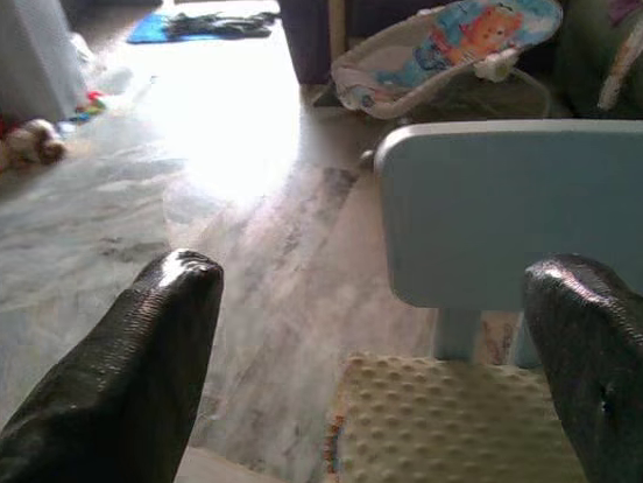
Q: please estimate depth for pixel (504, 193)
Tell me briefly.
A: Around 41.3 cm.
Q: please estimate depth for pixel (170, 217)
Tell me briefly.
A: Around 132.1 cm.
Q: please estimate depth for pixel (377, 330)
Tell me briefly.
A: Around 101.6 cm.
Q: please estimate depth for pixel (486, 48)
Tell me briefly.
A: Around 141.1 cm.
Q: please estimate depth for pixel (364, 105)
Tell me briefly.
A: Around 132.4 cm.
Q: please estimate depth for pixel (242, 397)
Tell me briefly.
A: Around 93.2 cm.
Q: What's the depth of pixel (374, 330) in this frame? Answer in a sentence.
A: The depth is 101.7 cm.
